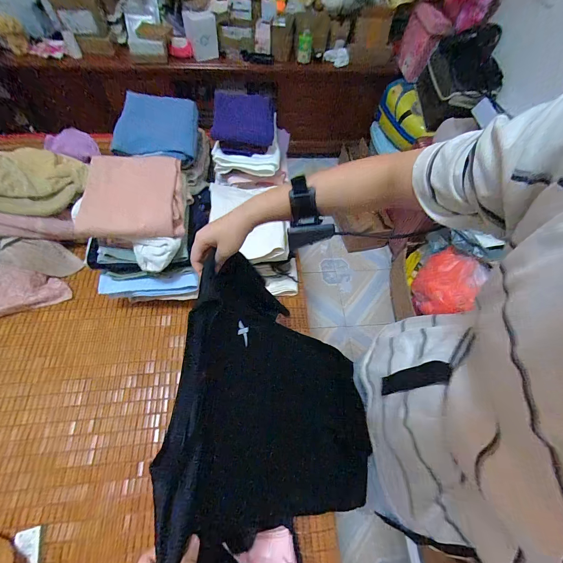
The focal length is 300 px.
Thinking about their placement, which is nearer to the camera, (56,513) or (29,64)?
(56,513)

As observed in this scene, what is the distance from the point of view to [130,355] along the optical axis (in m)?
0.783

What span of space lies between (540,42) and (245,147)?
4.302ft

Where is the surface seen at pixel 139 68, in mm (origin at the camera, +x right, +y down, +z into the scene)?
(-646, -973, 1353)

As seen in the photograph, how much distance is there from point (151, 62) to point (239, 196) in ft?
3.145

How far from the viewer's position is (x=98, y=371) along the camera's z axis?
76.1 centimetres

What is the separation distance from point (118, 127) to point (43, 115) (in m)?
1.217

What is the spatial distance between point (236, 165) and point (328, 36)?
42.97 inches

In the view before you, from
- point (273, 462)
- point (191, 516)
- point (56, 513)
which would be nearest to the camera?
point (191, 516)

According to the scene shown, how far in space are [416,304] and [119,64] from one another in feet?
5.573

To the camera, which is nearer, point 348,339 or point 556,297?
point 556,297

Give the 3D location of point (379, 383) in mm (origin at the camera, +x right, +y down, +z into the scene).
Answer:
(177, 185, 538)

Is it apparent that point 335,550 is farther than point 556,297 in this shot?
Yes

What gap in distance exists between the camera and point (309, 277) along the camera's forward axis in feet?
5.027

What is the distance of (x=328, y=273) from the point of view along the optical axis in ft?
5.086

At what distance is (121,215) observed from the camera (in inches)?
26.61

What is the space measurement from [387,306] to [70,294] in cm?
129.8

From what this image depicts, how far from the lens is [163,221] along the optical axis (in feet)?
2.263

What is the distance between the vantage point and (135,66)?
1.349 metres

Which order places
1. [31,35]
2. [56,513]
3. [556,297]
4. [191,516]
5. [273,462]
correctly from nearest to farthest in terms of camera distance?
[556,297] → [191,516] → [273,462] → [56,513] → [31,35]

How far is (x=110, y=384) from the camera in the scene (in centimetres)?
75.0

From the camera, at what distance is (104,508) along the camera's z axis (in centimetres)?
63.1

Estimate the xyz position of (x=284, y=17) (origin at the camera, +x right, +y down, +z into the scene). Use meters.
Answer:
(0.012, -1.163, 1.305)
